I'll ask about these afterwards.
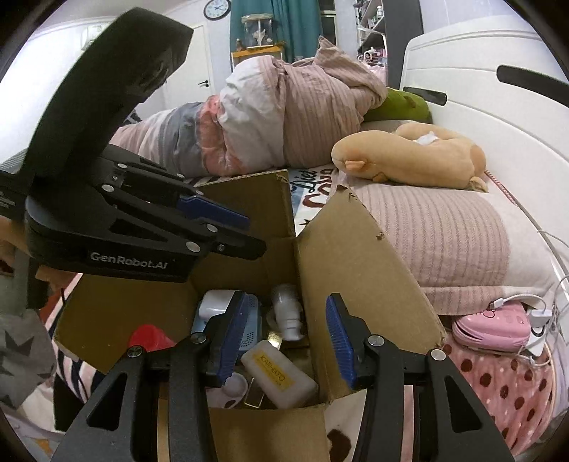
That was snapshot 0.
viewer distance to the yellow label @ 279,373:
15.7 centimetres
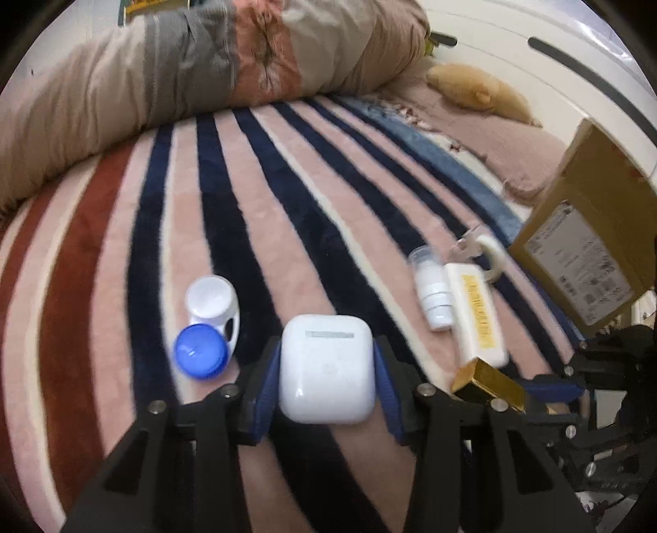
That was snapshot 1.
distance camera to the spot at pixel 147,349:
12.1 centimetres
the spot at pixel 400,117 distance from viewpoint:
41.7 centimetres
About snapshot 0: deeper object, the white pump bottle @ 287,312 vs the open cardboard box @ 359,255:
the white pump bottle
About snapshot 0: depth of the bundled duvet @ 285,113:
47.3 centimetres
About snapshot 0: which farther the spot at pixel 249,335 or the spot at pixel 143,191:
the spot at pixel 249,335
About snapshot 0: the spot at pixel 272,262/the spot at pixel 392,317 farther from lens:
the spot at pixel 272,262
